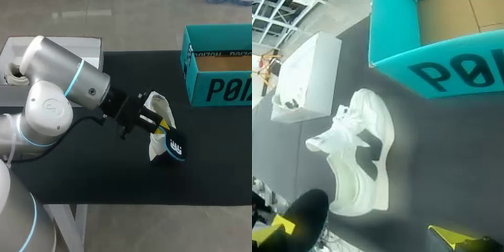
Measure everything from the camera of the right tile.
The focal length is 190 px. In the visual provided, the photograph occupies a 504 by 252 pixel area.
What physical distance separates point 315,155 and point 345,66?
32.1cm

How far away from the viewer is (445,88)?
1.051 ft

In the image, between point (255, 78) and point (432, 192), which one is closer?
point (432, 192)

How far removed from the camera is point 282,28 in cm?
428.4

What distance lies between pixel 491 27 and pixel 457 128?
21.8 centimetres

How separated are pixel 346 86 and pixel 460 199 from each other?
0.449m

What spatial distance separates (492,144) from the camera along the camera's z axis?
0.918 feet

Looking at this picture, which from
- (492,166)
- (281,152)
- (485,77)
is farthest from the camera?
(281,152)

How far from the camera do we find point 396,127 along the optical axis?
42.8 cm

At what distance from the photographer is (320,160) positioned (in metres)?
0.621

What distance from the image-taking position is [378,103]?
43.7 cm

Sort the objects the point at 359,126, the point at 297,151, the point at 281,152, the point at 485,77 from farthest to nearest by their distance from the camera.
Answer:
the point at 281,152, the point at 297,151, the point at 359,126, the point at 485,77

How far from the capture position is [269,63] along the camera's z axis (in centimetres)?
446.7

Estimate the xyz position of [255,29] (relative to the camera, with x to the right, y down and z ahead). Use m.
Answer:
(-3.141, -2.800, 4.007)

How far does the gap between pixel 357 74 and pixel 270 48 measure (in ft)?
17.219

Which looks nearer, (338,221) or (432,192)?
(432,192)

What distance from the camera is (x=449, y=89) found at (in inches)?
12.68

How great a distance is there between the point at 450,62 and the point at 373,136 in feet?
0.760

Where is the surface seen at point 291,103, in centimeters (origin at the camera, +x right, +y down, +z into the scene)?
(-34.0, -9.9, 71.6)

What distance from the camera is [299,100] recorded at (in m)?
0.682

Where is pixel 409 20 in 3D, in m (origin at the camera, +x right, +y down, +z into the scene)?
(0.074, -0.238, 0.386)

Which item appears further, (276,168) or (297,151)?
(276,168)

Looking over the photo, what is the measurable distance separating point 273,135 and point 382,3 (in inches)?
39.90
